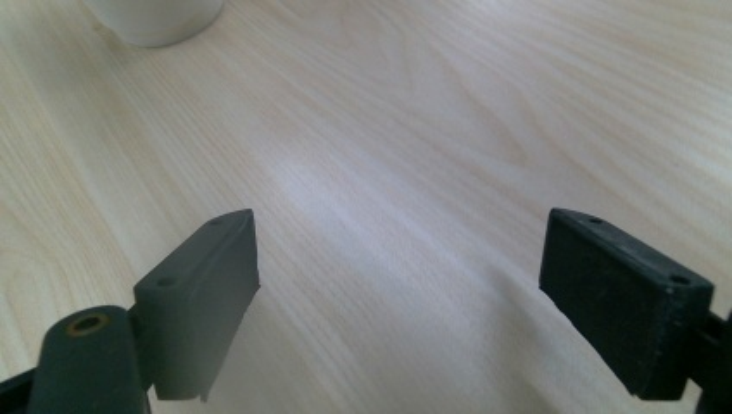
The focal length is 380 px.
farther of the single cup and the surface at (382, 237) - the single cup
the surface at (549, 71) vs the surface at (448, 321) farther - the surface at (549, 71)
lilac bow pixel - not in this picture
